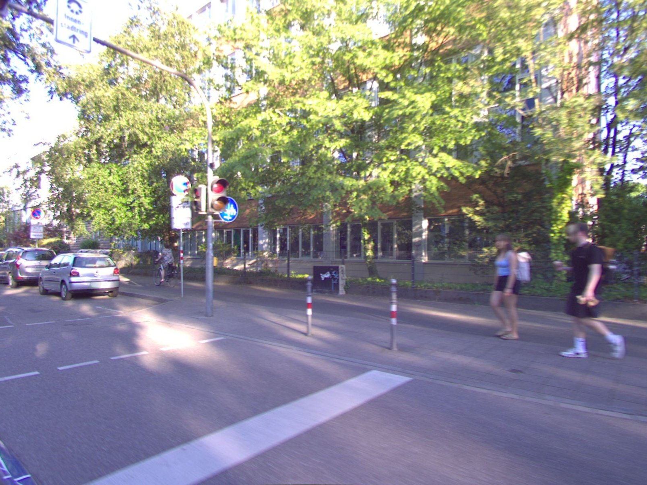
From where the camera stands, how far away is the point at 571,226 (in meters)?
10.2

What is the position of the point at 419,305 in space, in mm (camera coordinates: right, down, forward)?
(2686, 1723, 11438)

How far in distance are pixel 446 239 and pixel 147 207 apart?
13.6 metres

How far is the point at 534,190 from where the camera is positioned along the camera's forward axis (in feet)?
38.5

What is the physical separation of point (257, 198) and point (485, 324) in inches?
347

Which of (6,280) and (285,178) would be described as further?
(6,280)

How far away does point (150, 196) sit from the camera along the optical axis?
19.1m

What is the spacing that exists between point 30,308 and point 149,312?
4.49 metres

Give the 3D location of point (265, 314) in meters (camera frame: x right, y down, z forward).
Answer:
(-1.59, 1.93, 11.06)

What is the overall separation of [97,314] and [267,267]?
734cm

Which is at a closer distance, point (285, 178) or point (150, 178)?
point (285, 178)

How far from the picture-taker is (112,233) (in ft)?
73.9

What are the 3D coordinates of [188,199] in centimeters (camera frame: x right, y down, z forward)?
(-405, -126, 1200)

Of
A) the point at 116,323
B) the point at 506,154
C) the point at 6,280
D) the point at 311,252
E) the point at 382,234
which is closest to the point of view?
the point at 116,323

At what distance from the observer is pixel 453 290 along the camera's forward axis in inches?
514

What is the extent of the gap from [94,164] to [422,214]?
17307 mm

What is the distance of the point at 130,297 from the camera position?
1599 centimetres

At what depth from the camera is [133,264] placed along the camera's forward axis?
25130mm

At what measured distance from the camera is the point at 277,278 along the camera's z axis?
69.0 ft

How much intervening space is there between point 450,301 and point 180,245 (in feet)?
52.2

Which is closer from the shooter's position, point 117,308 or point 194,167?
point 117,308

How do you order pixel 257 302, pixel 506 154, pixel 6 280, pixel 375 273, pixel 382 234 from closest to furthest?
1. pixel 506 154
2. pixel 257 302
3. pixel 375 273
4. pixel 6 280
5. pixel 382 234

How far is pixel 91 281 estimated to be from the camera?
40.7 feet
